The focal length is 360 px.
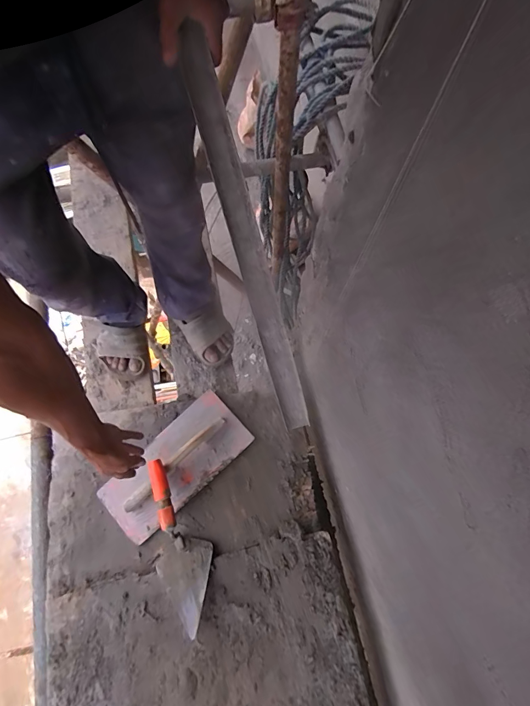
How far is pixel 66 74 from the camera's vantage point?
1.313ft

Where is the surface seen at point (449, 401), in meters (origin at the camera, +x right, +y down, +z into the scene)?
(0.180, 0.047, 0.347)

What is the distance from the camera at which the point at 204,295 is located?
817 mm

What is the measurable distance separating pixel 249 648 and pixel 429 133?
2.806ft

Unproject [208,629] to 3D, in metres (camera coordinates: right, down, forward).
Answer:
(-0.109, 0.533, 0.688)

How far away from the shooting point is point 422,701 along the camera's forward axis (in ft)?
1.89

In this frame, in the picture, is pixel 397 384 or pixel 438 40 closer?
pixel 438 40

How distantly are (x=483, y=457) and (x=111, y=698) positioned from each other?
0.78 m

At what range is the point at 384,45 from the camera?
34.2 cm

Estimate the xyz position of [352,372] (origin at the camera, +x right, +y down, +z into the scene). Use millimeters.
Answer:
(148, 33, 602)

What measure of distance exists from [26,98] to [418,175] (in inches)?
17.01

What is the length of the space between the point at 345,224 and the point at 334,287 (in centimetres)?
11.7

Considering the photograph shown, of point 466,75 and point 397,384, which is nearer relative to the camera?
point 466,75

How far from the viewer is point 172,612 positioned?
2.265 feet

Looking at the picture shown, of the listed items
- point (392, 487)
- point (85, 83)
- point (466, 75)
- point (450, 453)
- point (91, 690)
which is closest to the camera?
point (466, 75)

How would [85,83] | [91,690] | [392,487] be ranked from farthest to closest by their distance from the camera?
[91,690]
[392,487]
[85,83]

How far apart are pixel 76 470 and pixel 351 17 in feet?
5.09

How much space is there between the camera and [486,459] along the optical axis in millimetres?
310

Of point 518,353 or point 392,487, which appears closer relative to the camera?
point 518,353

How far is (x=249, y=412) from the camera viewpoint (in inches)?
33.43

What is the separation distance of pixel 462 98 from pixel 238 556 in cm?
79.1

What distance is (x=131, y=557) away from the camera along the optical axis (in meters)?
0.73

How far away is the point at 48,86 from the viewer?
402mm
